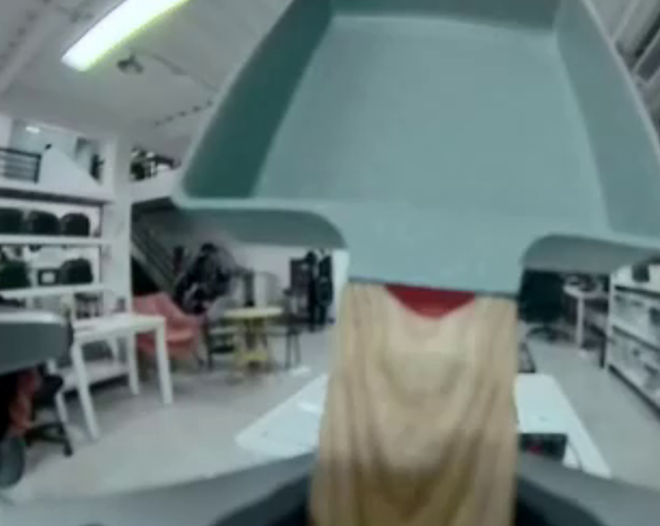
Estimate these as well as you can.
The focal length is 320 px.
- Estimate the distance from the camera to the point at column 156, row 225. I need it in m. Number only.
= 8.2
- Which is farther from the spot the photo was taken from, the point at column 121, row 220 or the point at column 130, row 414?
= point at column 121, row 220
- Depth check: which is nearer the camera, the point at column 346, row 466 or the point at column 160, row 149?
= point at column 346, row 466
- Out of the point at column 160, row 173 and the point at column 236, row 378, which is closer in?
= point at column 236, row 378
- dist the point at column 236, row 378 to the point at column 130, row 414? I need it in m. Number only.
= 1.2
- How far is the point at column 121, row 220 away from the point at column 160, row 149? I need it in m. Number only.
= 1.6
